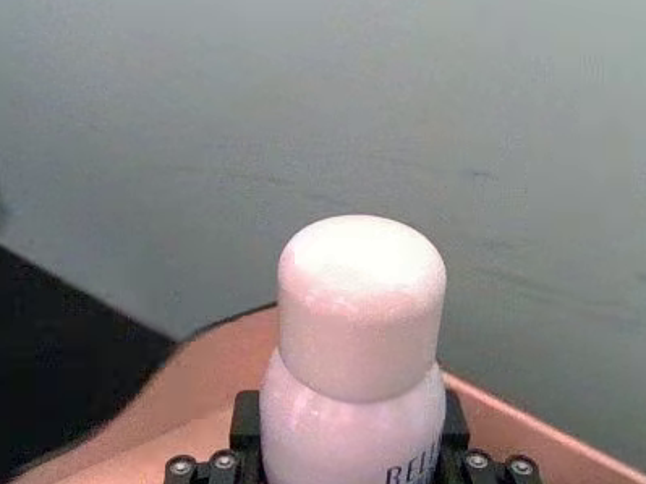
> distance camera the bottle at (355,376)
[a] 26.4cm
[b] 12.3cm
b
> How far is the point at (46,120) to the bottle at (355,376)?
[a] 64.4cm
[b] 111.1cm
a
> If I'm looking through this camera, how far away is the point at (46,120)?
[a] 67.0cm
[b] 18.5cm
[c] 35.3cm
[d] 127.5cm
a
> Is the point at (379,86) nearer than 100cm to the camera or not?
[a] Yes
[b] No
a
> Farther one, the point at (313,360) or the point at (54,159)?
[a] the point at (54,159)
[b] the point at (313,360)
a
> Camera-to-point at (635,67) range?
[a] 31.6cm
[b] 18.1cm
a
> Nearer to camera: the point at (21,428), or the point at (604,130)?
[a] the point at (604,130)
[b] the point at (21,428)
a
